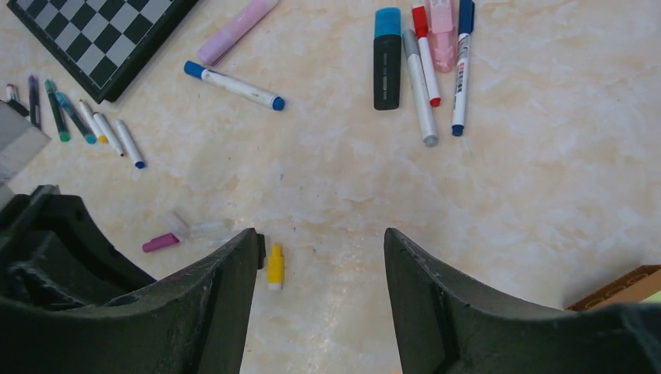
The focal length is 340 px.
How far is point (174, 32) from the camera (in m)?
0.439
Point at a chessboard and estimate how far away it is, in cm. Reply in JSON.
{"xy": [102, 35], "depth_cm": 44.8}
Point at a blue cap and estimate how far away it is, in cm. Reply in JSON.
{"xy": [389, 15], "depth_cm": 33.5}
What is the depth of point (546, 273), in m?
0.259
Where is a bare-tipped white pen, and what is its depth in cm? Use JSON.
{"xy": [100, 118], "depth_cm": 42.9}
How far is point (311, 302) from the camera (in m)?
0.305
